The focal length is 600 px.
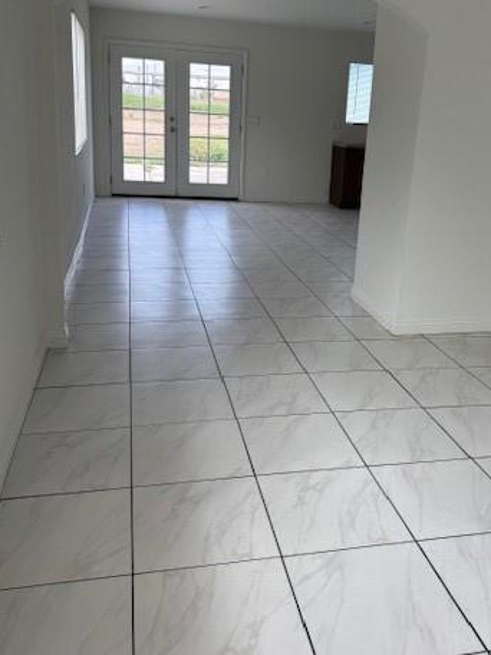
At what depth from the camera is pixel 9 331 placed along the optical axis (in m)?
2.38

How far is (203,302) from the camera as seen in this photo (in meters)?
4.19

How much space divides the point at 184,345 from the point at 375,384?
1091mm

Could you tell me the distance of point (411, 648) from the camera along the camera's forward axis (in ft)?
5.21

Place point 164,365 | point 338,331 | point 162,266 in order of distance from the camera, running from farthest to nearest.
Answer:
point 162,266 > point 338,331 > point 164,365

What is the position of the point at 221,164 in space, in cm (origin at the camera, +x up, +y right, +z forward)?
(232, -34, 847)

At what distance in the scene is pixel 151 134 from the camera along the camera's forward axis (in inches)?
320

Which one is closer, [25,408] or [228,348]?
[25,408]

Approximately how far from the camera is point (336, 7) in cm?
621

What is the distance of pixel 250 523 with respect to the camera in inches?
79.9

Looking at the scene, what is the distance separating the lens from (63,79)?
153 inches

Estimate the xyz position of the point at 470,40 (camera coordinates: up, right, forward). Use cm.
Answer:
(159, 125, 316)

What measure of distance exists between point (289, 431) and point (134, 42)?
6.73 m

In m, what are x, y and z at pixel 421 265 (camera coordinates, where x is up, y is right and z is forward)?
(0.38, 1.07, 3.60)

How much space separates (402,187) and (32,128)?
2061 mm

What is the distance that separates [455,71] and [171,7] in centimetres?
487

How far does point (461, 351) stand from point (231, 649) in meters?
2.41

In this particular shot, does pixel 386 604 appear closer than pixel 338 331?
Yes

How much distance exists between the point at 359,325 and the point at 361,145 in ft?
16.4

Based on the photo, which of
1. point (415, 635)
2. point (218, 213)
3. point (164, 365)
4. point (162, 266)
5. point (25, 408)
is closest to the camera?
point (415, 635)

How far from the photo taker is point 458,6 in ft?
10.1

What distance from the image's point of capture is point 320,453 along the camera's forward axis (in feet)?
7.99

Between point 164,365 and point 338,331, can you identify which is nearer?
point 164,365
